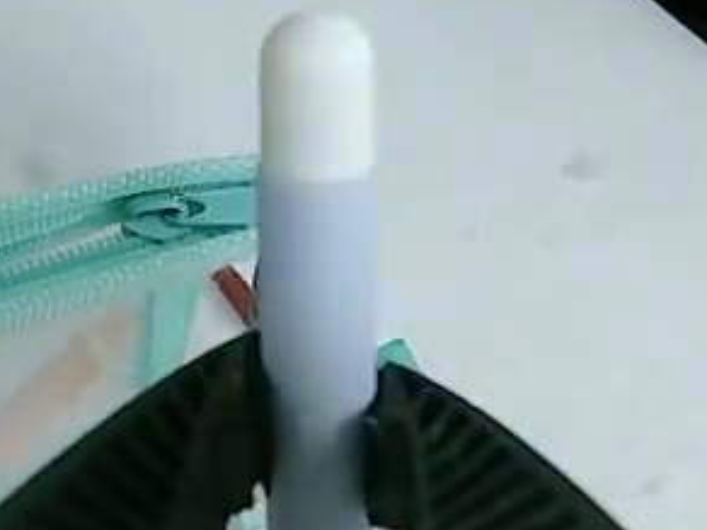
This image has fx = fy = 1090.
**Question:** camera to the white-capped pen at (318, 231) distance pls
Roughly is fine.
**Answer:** 13 centimeters.

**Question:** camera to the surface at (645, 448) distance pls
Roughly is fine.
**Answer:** 42 centimeters.

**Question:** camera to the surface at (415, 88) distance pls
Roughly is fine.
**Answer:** 45 centimeters.

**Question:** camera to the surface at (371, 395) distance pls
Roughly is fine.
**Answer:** 14 centimeters.

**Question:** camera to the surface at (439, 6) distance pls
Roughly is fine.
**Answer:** 47 centimeters.

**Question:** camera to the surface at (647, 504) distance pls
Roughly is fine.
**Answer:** 41 centimeters.

